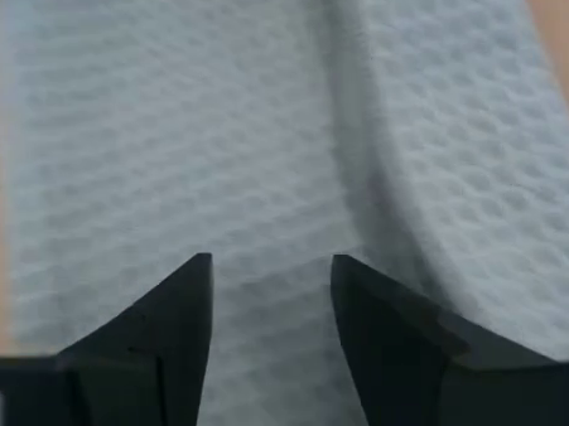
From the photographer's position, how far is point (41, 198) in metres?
0.12

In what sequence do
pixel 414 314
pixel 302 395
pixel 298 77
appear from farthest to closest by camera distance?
pixel 298 77
pixel 302 395
pixel 414 314

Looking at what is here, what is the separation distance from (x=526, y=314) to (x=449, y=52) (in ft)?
0.26

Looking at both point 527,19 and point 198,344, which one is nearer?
point 198,344

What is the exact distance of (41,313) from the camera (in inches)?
4.55

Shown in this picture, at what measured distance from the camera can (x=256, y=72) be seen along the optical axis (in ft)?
0.45

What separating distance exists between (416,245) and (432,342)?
0.186 ft

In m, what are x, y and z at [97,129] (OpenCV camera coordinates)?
(-0.063, -0.028, 0.132)

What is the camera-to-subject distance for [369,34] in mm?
133

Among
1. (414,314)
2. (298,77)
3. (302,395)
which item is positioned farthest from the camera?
(298,77)

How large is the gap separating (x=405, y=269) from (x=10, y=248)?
4.78 inches

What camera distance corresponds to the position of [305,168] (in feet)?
0.42

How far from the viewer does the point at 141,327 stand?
0.06m

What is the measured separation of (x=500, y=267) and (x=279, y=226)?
2.41 inches

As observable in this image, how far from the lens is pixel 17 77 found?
0.14 meters

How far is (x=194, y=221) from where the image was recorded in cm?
12.5

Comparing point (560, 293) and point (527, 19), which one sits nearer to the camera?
point (560, 293)

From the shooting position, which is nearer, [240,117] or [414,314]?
[414,314]

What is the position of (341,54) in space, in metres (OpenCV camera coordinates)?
(0.018, -0.052, 0.137)

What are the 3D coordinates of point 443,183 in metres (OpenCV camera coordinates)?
(0.045, -0.009, 0.122)

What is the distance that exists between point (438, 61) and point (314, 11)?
0.147 feet

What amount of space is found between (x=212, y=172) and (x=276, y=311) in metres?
0.05

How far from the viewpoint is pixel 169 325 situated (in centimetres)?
6.4
